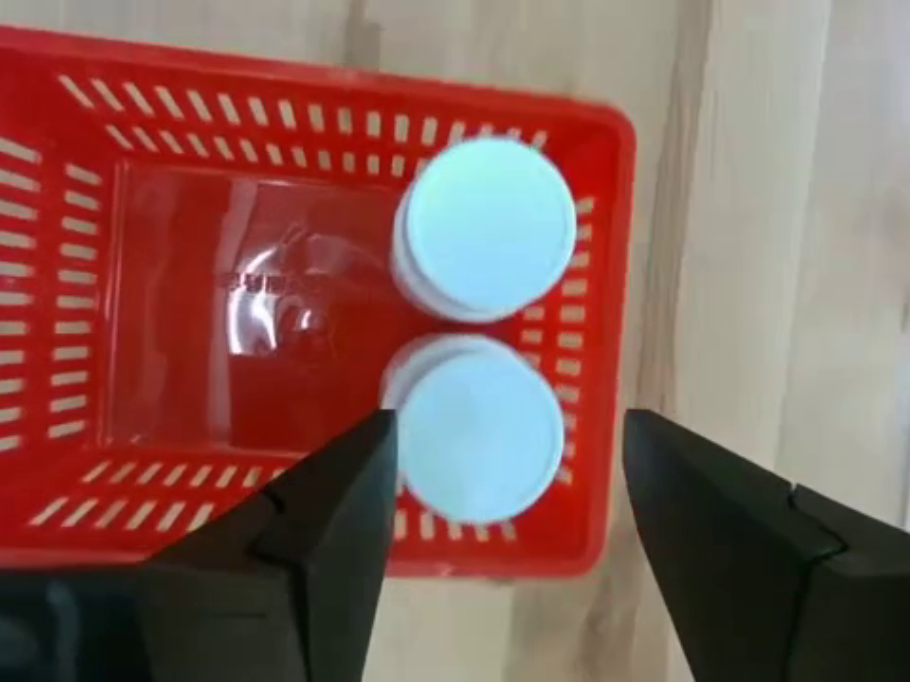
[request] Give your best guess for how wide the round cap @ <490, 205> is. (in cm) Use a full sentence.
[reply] The round cap @ <490, 205> is approximately 3.7 centimeters in width.
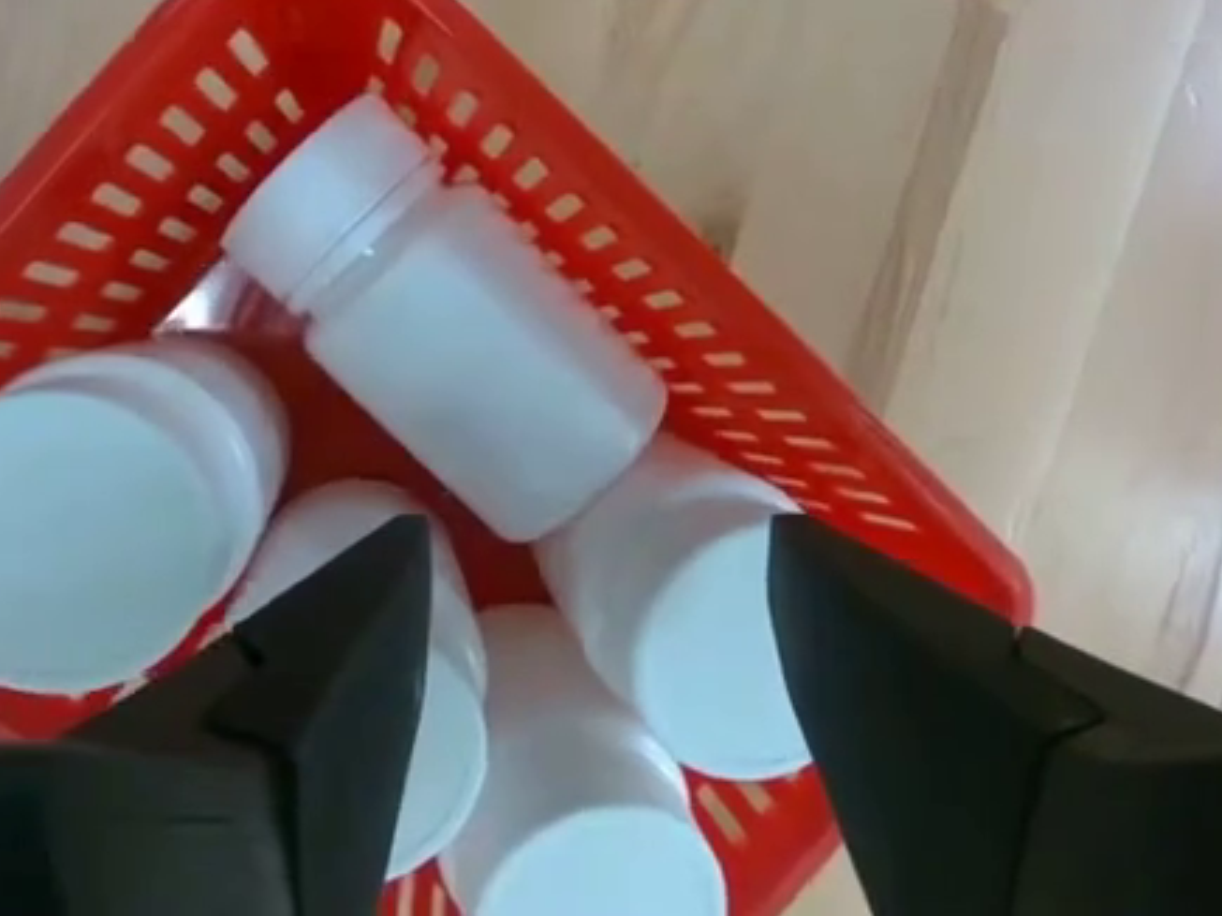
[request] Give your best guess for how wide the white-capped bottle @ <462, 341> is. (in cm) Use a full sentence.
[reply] The white-capped bottle @ <462, 341> is approximately 3.4 centimeters in width.
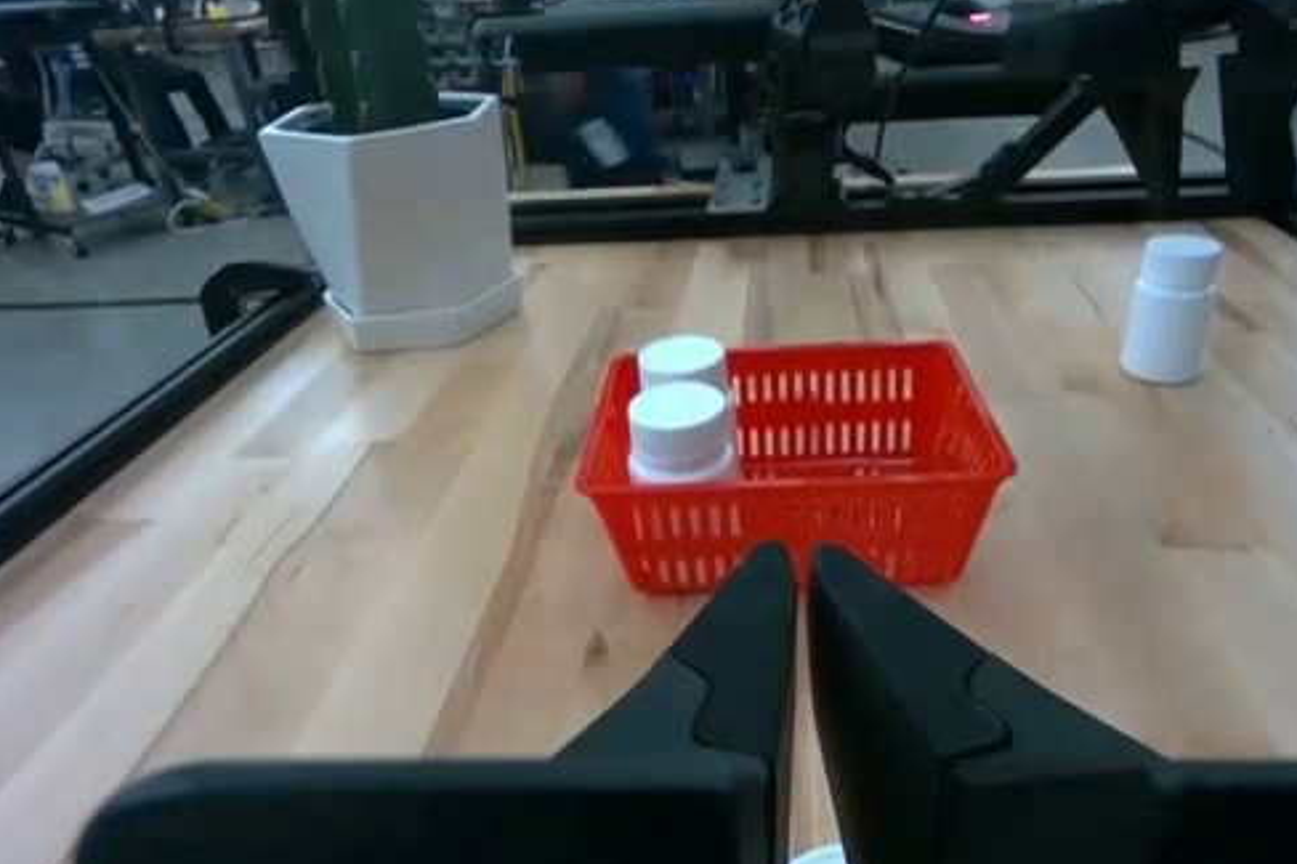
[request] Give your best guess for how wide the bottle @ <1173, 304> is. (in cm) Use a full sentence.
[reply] The bottle @ <1173, 304> is approximately 4.3 centimeters in width.
